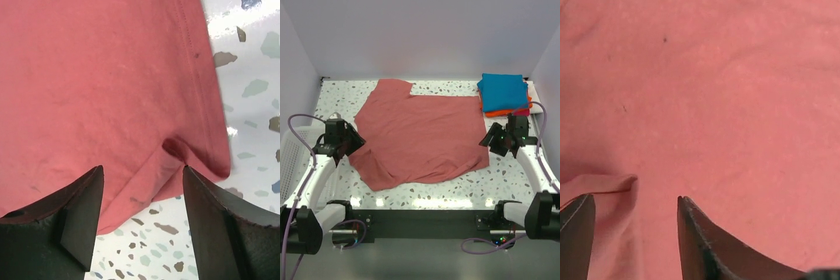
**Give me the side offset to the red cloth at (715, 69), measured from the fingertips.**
Right by 5.8 centimeters.

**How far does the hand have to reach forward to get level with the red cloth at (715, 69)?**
13.6 centimeters.

